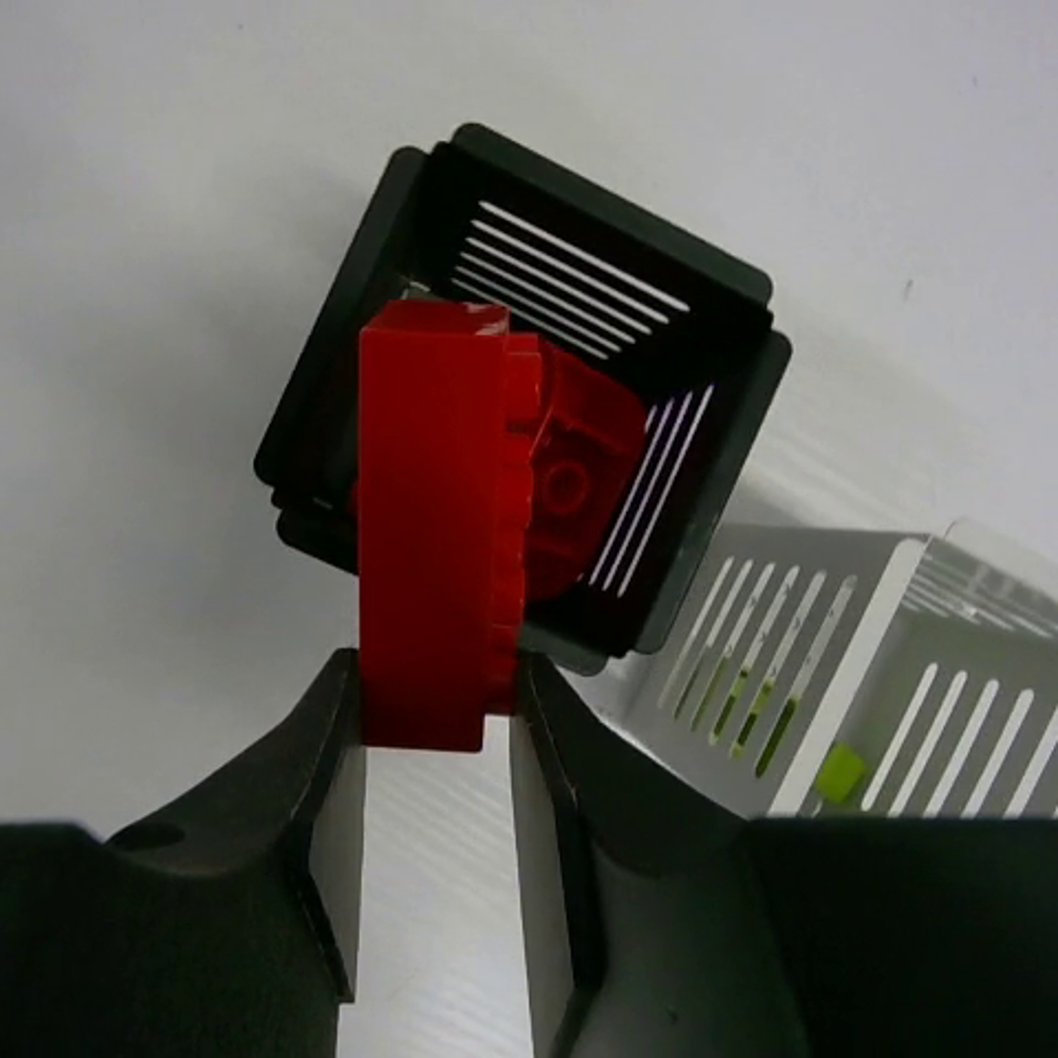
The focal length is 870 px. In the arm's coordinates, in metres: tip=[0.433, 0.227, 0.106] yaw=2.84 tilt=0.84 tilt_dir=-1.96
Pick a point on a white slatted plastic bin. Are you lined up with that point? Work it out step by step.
White slatted plastic bin: at (962, 671)
Spot straight below the gripper: (440, 665)
Offset right in the image ≈ 0.163 m
Offset up in the image ≈ -0.022 m
Image right, in the arm's axes = (cos(yaw), sin(yaw)) = (cos(2.84), sin(2.84)) = (-0.955, 0.297)
Image up, in the arm's axes = (-sin(yaw), cos(yaw)) = (-0.297, -0.955)
Move = offset right × image right + offset up × image up = 0.163 × (-0.955, 0.297) + (-0.022) × (-0.297, -0.955) = (-0.149, 0.069) m
New position = tip + move = (0.433, 0.227) + (-0.149, 0.069) = (0.284, 0.296) m
Distance to move = √((-0.149)² + 0.069²) = 0.164 m
Lined up (within 0.02 m)? 0.164 ≥ 0.02, so no
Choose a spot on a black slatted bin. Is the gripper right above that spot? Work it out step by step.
Black slatted bin: at (477, 219)
Spot straight below the gripper: (440, 665)
Offset right in the image ≈ 0.011 m
Offset up in the image ≈ 0.088 m
Image right, in the arm's axes = (cos(yaw), sin(yaw)) = (cos(2.84), sin(2.84)) = (-0.955, 0.297)
Image up, in the arm's axes = (-sin(yaw), cos(yaw)) = (-0.297, -0.955)
Move = offset right × image right + offset up × image up = 0.011 × (-0.955, 0.297) + 0.088 × (-0.297, -0.955) = (-0.037, -0.081) m
New position = tip + move = (0.433, 0.227) + (-0.037, -0.081) = (0.396, 0.146) m
Distance to move = √((-0.037)² + (-0.081)²) = 0.089 m
Lined up (within 0.02 m)? 0.089 ≥ 0.02, so no
